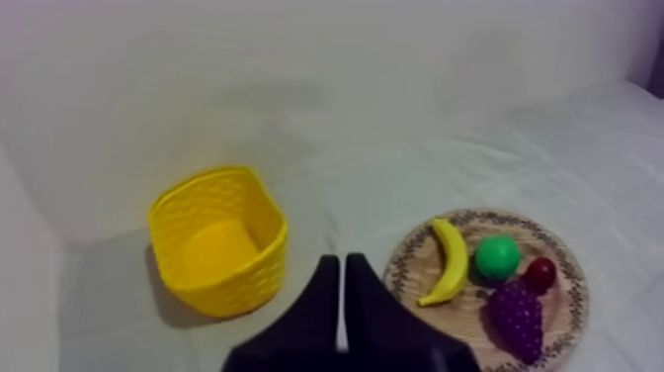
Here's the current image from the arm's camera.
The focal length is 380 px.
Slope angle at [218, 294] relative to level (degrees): 79
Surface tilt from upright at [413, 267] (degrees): 82
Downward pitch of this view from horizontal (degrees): 40
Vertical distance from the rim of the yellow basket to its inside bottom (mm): 109
